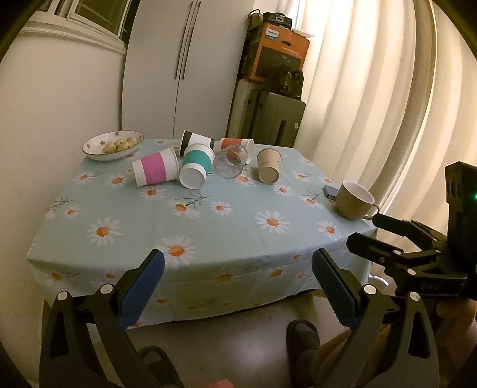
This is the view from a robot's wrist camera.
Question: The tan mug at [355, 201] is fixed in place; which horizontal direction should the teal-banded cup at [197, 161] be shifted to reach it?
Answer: Right

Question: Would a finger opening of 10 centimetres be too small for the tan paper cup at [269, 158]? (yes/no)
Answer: No

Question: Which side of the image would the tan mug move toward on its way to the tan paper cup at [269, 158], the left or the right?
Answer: Left

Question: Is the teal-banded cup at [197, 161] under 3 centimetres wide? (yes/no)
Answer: No

